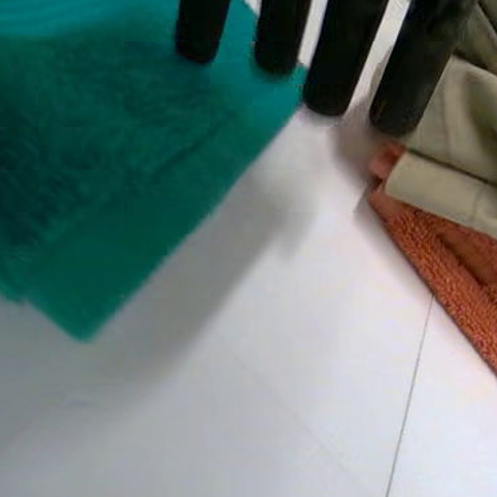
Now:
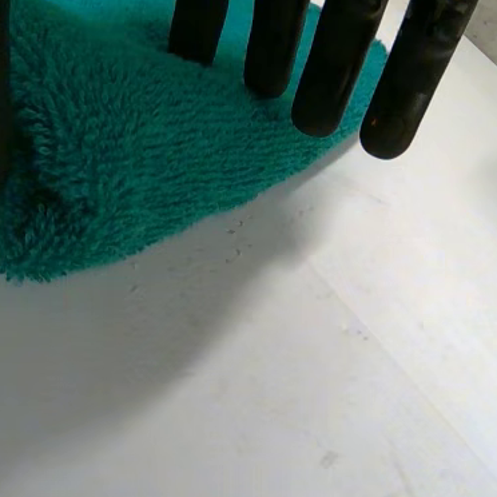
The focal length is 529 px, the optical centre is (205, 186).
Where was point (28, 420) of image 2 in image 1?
out of view
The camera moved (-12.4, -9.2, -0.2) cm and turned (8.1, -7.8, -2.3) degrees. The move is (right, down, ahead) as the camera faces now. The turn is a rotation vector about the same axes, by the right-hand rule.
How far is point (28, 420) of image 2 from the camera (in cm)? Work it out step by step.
Same point in image 1: out of view, so can't triangulate
Depth: about 10.4 cm
